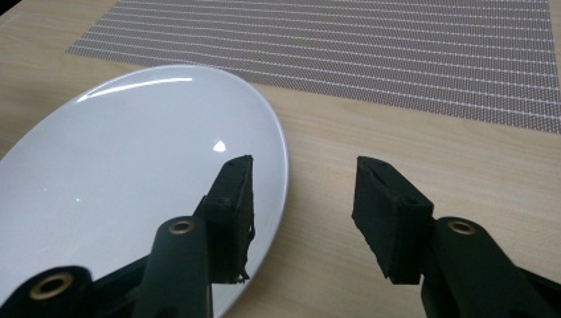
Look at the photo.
Operator: Estimate how far from the lens the plate near (134, 174) is. Use centimeters. Tell me briefly.
Robot: That's 20.7 cm.
Operator: Quick check: how far is the surface at (409, 174) from the plate near (134, 174)? Use centimeters. Tell me briefly.
Robot: Somewhere around 18.7 cm.
Operator: Kindly provide the distance between the surface at (507, 93) and the surface at (60, 49). Use centimeters. Tell me briefly.
Robot: About 43.4 cm.
Operator: I need to know: is the surface at (507, 93) nearer the camera than the surface at (408, 280) is?
Robot: No.
Operator: Camera distance of the surface at (409, 174)? Use centimeters. Tell me briefly.
Robot: 17.6 cm, roughly.
Operator: Which lies at a shorter distance from the camera: the surface at (60, 49) or the surface at (474, 200)? Tell me briefly.
Robot: Should be the surface at (474, 200).
Operator: For this image, determine the depth of the surface at (398, 146). Use centimeters. Tell me briefly.
Robot: It's 18.7 cm away.
